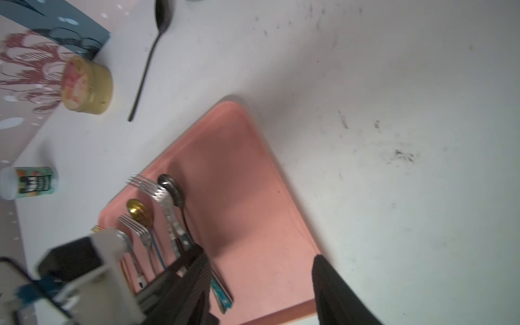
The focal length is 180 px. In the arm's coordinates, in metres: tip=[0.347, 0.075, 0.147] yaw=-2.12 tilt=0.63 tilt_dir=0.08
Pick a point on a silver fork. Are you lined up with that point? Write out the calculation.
Silver fork: pixel (125, 219)
Spot straight below the gripper: (305, 209)
Gap right in the image ≈ -0.297 m
Gap up in the image ≈ -0.038 m
Image right, in the arm's axes = (cos(yaw), sin(yaw)) = (cos(-2.12), sin(-2.12)) = (-0.522, -0.853)
Image up, in the arm's axes = (-sin(yaw), cos(yaw)) = (0.853, -0.522)
Move = gap right × image right + gap up × image up = -0.297 × (-0.522, -0.853) + (-0.038) × (0.853, -0.522) = (0.123, 0.273) m
New position = tip + move = (0.347, 0.075) + (0.123, 0.273) = (0.470, 0.348) m
Distance to move = √(0.123² + 0.273²) = 0.299 m
Lined up (within 0.02 m)? 0.299 ≥ 0.02, so no
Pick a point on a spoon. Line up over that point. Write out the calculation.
Spoon: pixel (161, 16)
Spot straight below the gripper: (305, 209)
Gap right in the image ≈ -0.232 m
Gap up in the image ≈ 0.278 m
Image right, in the arm's axes = (cos(yaw), sin(yaw)) = (cos(-2.12), sin(-2.12)) = (-0.522, -0.853)
Image up, in the arm's axes = (-sin(yaw), cos(yaw)) = (0.853, -0.522)
Move = gap right × image right + gap up × image up = -0.232 × (-0.522, -0.853) + 0.278 × (0.853, -0.522) = (0.358, 0.053) m
New position = tip + move = (0.347, 0.075) + (0.358, 0.053) = (0.705, 0.128) m
Distance to move = √(0.358² + 0.053²) = 0.362 m
Lined up already (within 0.02 m)? 0.362 ≥ 0.02, so no
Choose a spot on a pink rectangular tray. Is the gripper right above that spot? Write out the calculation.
Pink rectangular tray: pixel (248, 227)
Spot straight below the gripper: (305, 209)
Gap right in the image ≈ -0.077 m
Gap up in the image ≈ -0.029 m
Image right, in the arm's axes = (cos(yaw), sin(yaw)) = (cos(-2.12), sin(-2.12)) = (-0.522, -0.853)
Image up, in the arm's axes = (-sin(yaw), cos(yaw)) = (0.853, -0.522)
Move = gap right × image right + gap up × image up = -0.077 × (-0.522, -0.853) + (-0.029) × (0.853, -0.522) = (0.015, 0.081) m
New position = tip + move = (0.347, 0.075) + (0.015, 0.081) = (0.362, 0.156) m
Distance to move = √(0.015² + 0.081²) = 0.082 m
Lined up (within 0.02 m)? 0.082 ≥ 0.02, so no
